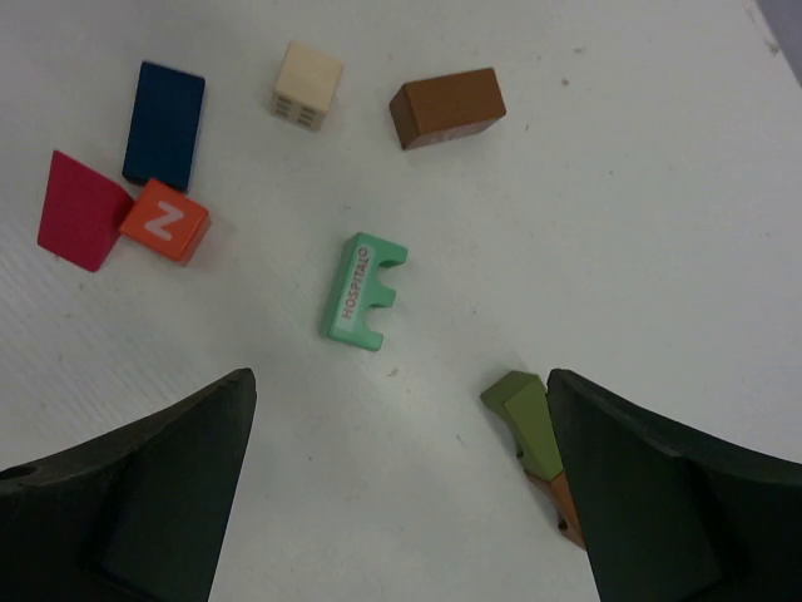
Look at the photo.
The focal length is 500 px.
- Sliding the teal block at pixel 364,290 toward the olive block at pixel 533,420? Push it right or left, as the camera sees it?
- Right.
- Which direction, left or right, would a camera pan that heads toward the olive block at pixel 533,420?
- Right.
